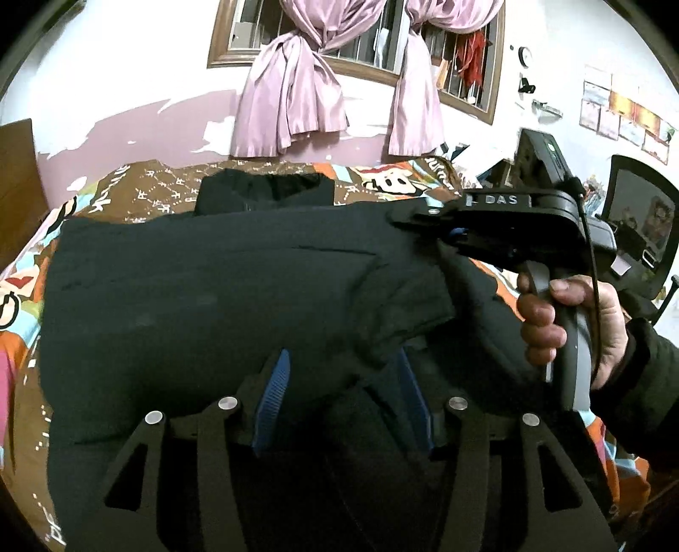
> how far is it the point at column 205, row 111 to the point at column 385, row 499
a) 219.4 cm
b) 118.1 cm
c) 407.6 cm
b)
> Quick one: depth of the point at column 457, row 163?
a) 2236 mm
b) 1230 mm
b)
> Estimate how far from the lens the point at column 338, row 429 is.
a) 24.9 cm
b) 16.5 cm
b)
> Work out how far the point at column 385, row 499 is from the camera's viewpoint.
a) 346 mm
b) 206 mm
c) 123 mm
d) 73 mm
c)
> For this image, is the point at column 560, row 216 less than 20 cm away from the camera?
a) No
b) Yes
b)
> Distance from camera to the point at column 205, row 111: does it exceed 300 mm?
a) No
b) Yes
b)
